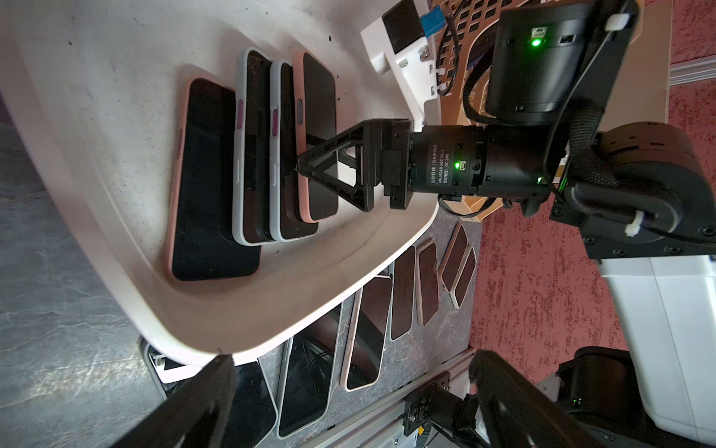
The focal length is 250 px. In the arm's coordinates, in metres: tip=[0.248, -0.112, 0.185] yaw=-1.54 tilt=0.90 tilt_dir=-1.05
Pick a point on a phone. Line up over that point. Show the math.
Phone: pixel (205, 255)
Going straight down, the gripper lands at: (208, 276)
Offset right in the picture ≈ -0.002 m
Offset up in the picture ≈ 0.016 m
Picture right, in the arm's axes = (cos(yaw), sin(yaw)) = (cos(-1.54), sin(-1.54)) = (0.031, -1.000)
Picture up, in the arm's axes = (-sin(yaw), cos(yaw)) = (1.000, 0.031)
Move = offset right × picture right + offset up × picture up = -0.002 × (0.031, -1.000) + 0.016 × (1.000, 0.031) = (0.016, 0.002) m
Target = tip + move = (0.248, -0.112) + (0.016, 0.002) = (0.264, -0.110) m
Length of the move = √(0.016² + 0.002²) = 0.016 m
Lined up already (within 0.02 m)? 0.016 < 0.02, so yes
